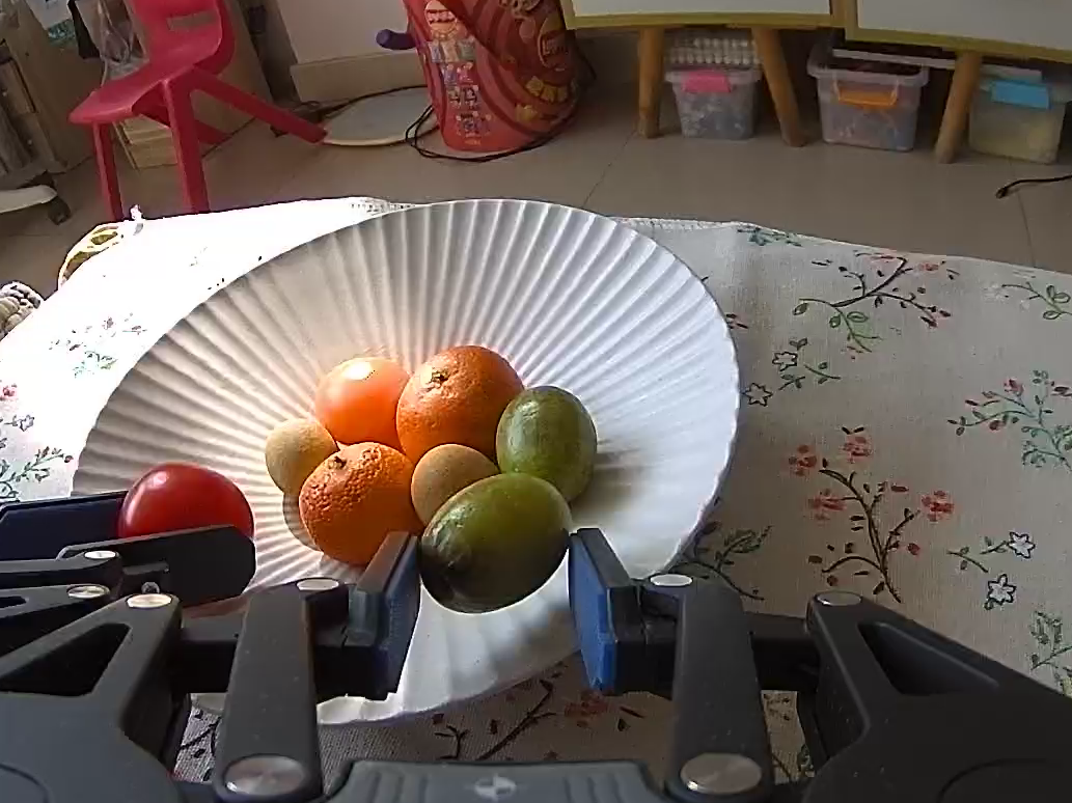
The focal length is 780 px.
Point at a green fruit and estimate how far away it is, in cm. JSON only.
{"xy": [495, 543], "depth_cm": 13.6}
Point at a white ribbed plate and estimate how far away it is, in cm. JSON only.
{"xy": [593, 308], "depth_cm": 25.4}
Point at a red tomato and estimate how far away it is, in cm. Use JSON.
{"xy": [177, 496], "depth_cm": 18.7}
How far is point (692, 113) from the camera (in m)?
1.065
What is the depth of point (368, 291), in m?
0.293
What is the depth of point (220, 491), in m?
0.193
